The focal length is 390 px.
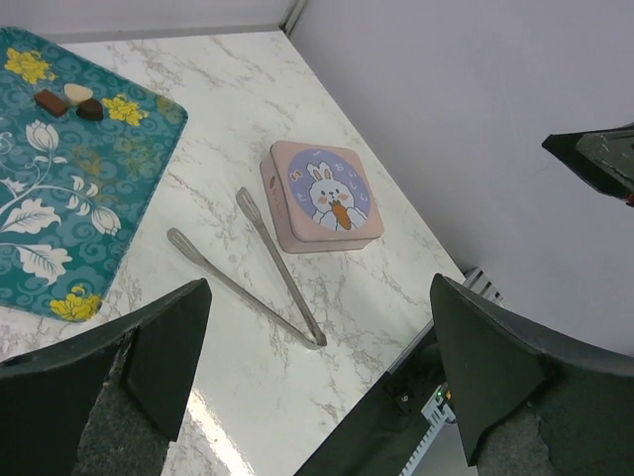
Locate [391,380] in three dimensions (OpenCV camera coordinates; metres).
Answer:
(0.110, 0.225, 0.618)

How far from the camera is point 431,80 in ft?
2.55

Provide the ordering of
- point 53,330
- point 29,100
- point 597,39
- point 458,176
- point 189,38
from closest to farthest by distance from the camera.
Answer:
point 53,330, point 29,100, point 597,39, point 189,38, point 458,176

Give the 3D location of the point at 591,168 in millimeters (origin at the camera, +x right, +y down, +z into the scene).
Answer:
(266, -71, 379)

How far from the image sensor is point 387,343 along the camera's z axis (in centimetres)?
65.2

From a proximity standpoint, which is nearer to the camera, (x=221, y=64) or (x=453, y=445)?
(x=453, y=445)

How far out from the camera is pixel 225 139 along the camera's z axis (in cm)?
66.8

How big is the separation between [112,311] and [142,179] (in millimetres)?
193

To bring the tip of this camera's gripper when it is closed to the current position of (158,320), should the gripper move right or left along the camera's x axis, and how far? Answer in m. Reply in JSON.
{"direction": "left", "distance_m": 0.042}

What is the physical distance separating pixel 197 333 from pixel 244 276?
17.46 inches

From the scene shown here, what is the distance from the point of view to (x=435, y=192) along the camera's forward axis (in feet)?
2.86

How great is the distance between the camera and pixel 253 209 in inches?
24.80

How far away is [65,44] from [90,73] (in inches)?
2.57

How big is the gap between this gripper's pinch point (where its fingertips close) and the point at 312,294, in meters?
0.48

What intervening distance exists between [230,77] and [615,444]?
31.26 inches

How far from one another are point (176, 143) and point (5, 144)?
0.21 meters

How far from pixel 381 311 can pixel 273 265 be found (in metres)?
0.21

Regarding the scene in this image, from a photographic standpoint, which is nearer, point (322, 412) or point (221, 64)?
point (322, 412)

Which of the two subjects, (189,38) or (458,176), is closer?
(189,38)

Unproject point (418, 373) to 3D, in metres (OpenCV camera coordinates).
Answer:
(0.160, 0.223, 0.644)

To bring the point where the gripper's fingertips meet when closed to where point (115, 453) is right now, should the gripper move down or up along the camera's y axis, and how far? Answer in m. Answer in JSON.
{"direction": "down", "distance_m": 0.028}

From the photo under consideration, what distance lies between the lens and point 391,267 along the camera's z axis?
737 mm

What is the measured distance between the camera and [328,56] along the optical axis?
35.65 inches

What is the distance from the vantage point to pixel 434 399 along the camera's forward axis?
0.65m

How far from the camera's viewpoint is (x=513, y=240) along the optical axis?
802mm

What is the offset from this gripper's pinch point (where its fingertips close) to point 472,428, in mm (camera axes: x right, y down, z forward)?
(44, 35, -41)

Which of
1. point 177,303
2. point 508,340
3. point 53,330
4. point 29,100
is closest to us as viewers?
point 508,340
